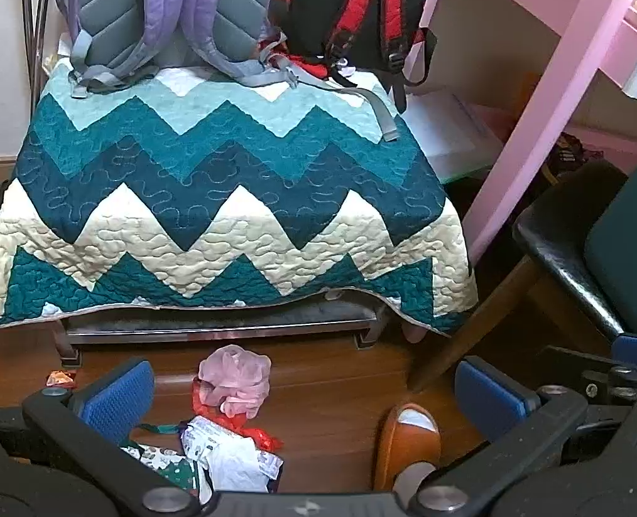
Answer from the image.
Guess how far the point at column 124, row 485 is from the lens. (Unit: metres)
Roughly 0.06 metres.
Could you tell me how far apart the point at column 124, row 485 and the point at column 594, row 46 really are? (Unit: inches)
About 24 inches.
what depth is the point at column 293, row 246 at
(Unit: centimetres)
Around 61 centimetres.
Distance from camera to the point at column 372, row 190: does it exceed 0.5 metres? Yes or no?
yes
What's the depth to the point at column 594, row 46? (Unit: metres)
0.46 metres or so.
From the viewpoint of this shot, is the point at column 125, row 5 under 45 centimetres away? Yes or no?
no
